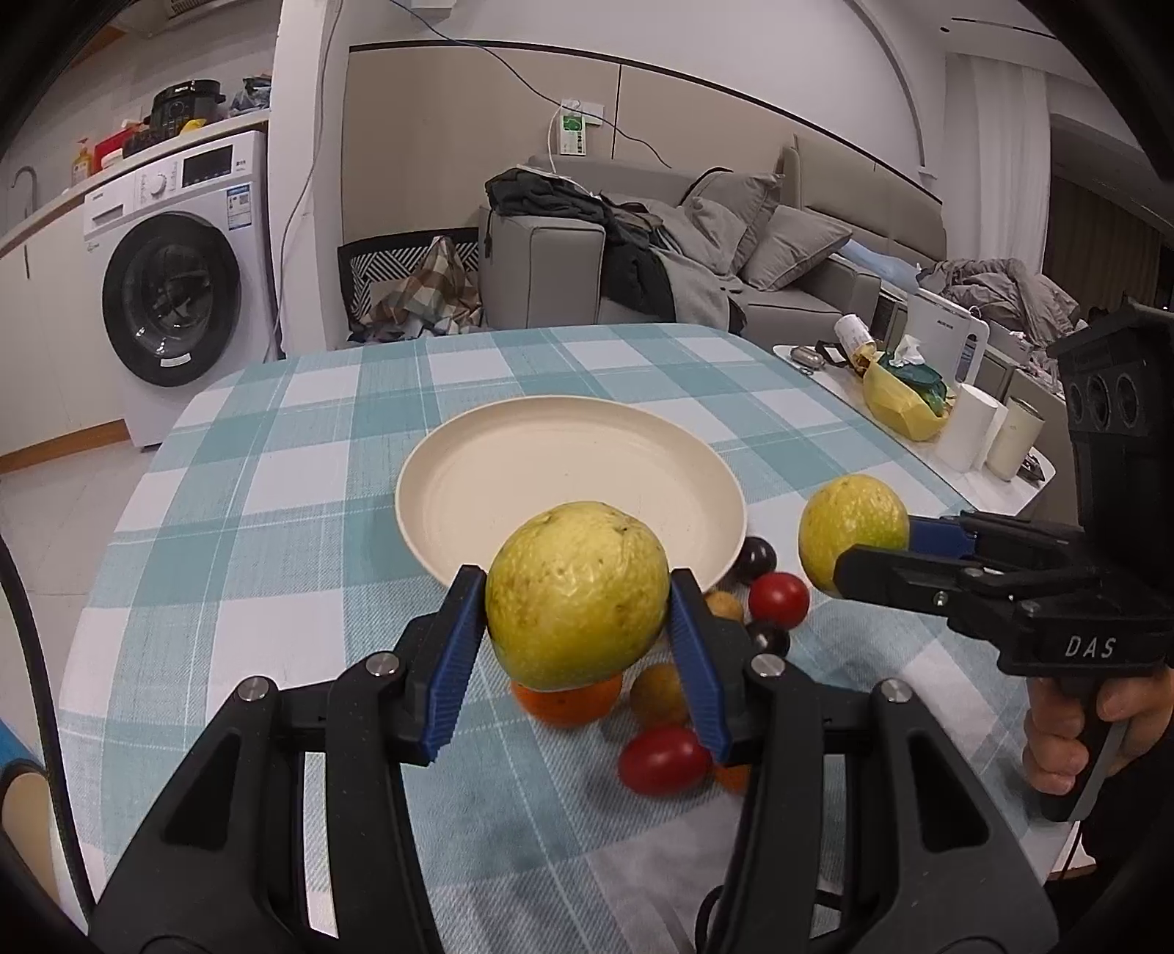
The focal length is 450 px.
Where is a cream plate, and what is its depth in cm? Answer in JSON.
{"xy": [515, 459], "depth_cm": 29.8}
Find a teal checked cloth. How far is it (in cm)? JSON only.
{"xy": [258, 551], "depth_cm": 21.2}
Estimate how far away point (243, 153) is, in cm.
66.2
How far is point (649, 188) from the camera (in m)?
1.511
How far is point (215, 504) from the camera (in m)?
0.234
